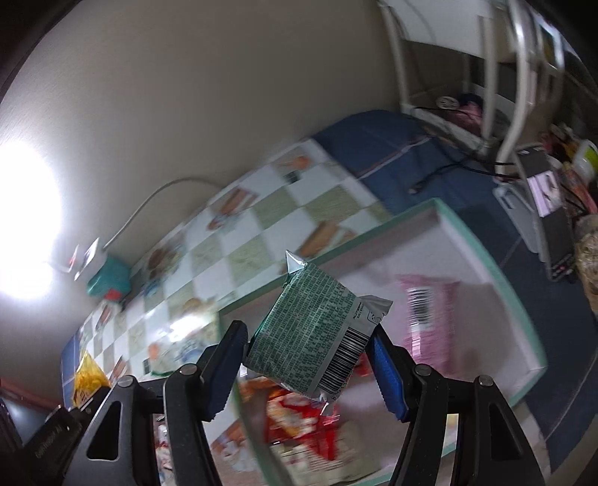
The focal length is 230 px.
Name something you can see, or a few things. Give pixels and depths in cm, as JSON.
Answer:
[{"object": "pink packet", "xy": [430, 314], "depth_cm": 17.0}, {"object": "green packet", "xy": [318, 333], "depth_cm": 10.4}, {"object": "tray", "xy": [483, 299], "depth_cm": 18.8}]

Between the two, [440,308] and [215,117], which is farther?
[215,117]

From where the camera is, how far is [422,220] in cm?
24.5

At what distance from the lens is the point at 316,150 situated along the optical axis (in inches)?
14.26

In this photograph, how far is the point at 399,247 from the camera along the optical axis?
248 millimetres

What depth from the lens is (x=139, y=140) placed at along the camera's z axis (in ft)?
0.880

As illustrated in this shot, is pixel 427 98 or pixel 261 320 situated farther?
pixel 427 98

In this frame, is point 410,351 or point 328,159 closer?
point 410,351

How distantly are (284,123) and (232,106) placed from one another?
0.105m

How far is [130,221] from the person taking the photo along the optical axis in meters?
0.324

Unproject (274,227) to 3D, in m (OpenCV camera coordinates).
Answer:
(-0.040, -0.052, 0.323)

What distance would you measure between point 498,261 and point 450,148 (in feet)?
0.695

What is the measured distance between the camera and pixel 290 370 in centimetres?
10.0

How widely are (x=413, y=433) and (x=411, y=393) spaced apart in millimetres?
20

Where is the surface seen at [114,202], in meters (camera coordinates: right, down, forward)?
(-0.353, -0.114, 0.312)

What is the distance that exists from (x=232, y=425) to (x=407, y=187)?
1.244 ft

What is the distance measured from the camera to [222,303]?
295 mm

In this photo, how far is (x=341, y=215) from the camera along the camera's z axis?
29.4cm
